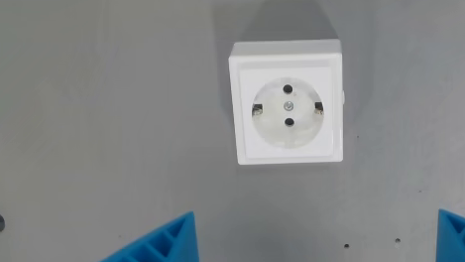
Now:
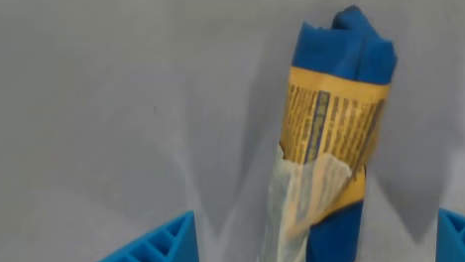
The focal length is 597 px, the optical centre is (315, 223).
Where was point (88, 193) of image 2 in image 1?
out of view
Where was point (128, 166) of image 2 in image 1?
out of view
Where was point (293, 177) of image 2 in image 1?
out of view
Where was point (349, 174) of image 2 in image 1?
out of view
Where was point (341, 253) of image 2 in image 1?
out of view
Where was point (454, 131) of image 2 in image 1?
out of view
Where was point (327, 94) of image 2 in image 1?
out of view
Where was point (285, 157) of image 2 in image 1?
out of view
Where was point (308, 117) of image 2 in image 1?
out of view
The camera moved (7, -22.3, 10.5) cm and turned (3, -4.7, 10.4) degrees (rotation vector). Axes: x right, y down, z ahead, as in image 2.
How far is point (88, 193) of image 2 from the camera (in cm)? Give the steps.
Match in image 1: out of view, so can't triangulate
Depth ≈ 20.5 cm
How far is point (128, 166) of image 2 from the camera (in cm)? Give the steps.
Match in image 1: out of view, so can't triangulate
Depth ≈ 20.2 cm
